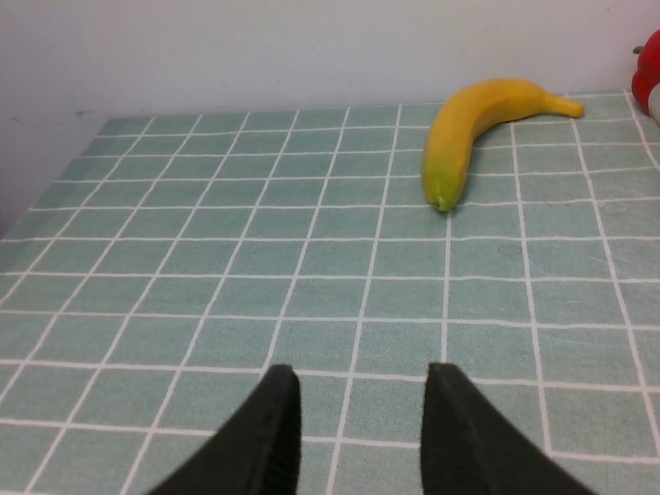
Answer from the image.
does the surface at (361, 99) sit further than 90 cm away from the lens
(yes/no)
No

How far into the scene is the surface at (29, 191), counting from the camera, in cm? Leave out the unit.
67.4

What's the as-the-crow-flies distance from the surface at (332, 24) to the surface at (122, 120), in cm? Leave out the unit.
22.0

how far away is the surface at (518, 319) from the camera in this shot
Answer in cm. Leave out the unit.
33.0

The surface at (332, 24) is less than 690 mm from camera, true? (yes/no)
Yes

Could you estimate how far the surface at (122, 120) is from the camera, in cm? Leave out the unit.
59.0

